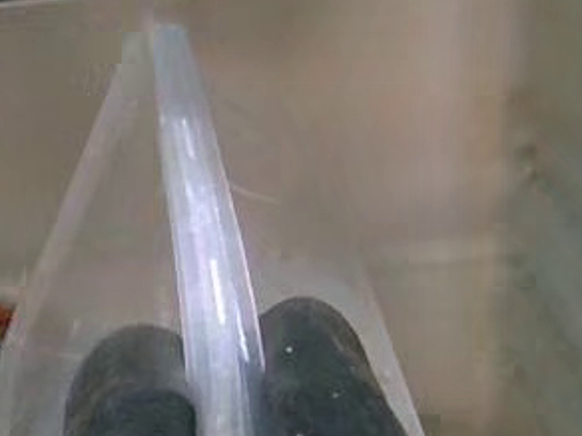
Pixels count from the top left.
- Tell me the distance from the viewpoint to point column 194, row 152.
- About 11.4 centimeters.
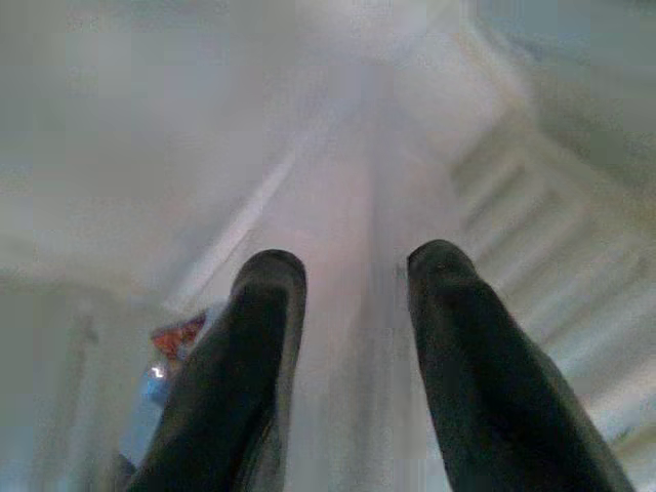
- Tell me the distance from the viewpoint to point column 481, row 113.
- About 30.0 centimeters.
